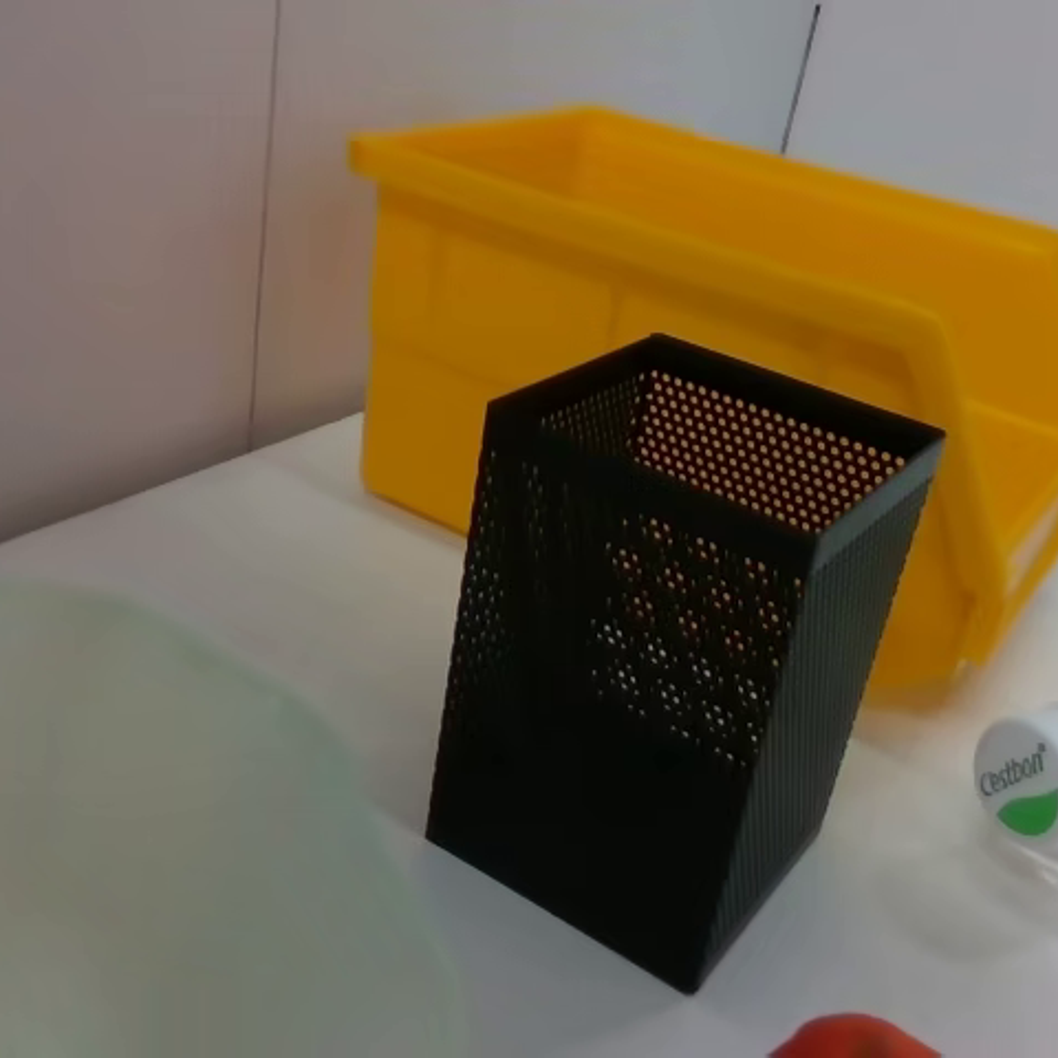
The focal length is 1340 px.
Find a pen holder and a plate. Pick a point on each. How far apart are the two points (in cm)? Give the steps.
Pen holder: at (675, 664), depth ≈ 25.3 cm
Plate: at (71, 862), depth ≈ 25.4 cm
Offset across the image ≈ 11.9 cm
Depth offset = 25.4 - 25.3 = 0.1 cm
Straight-line distance = √(offset across the image² + depth offset²) = √(11.9² + 0.1²) = 11.9 cm
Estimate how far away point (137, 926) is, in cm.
24.5
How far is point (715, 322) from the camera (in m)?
0.352
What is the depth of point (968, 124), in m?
0.704
